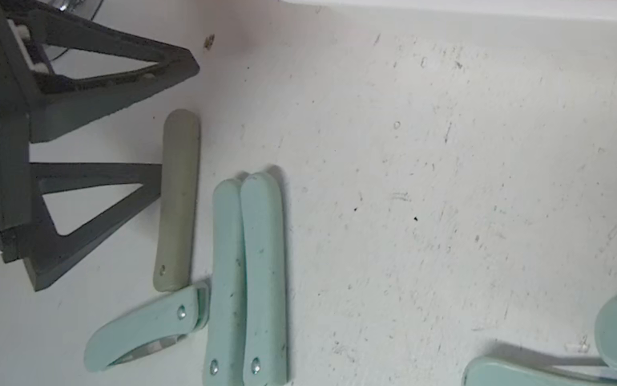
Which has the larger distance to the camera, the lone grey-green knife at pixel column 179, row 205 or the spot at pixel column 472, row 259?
The lone grey-green knife at pixel column 179, row 205
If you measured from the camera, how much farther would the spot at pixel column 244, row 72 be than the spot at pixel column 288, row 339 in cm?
About 5.7 cm
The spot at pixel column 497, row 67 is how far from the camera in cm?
About 21.2 cm
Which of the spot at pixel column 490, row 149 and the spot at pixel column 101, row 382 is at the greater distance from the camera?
The spot at pixel column 101, row 382
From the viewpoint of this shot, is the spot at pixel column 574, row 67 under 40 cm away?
Yes
